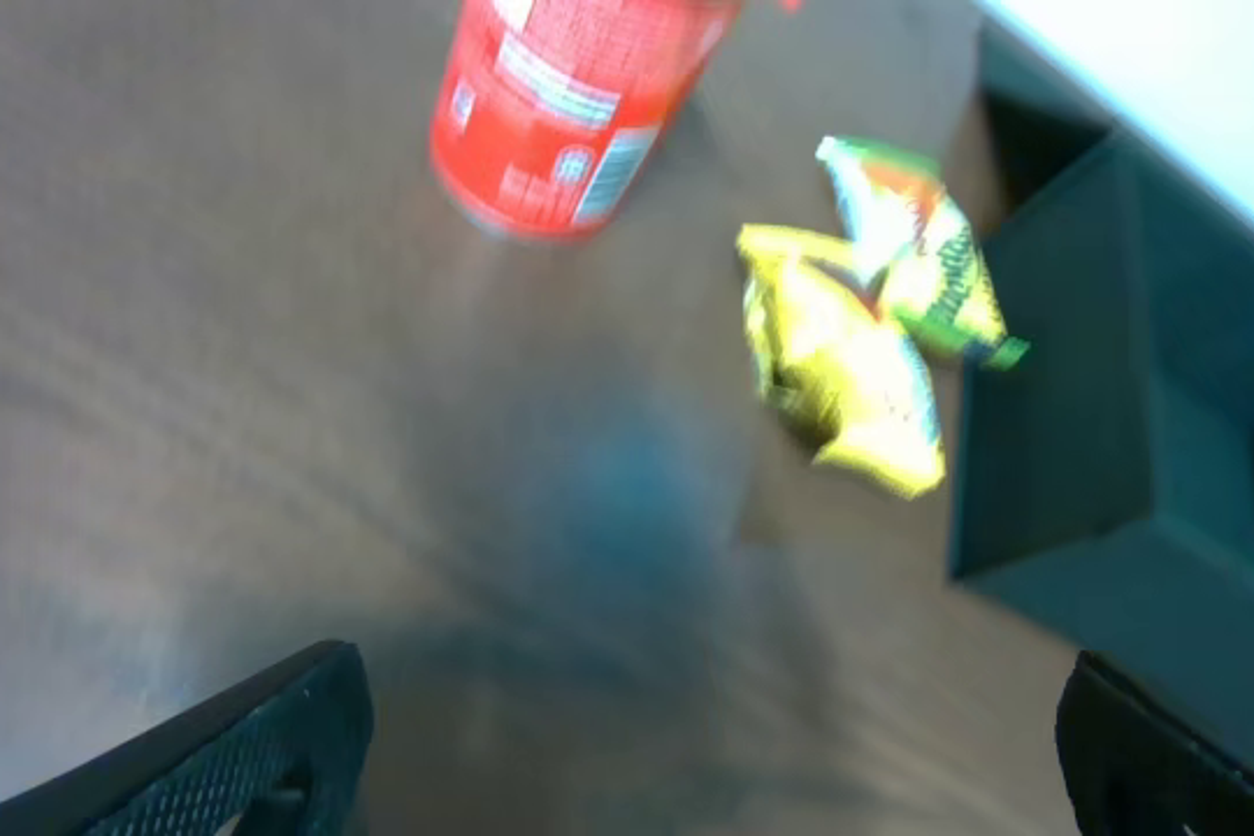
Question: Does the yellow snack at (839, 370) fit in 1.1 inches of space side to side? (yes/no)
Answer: no

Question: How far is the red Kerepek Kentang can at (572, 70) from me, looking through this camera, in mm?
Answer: 190

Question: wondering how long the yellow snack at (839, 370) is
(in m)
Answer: 0.11

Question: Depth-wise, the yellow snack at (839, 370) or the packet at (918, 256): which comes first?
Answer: yellow snack

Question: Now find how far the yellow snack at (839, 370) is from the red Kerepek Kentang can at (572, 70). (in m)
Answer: 0.12

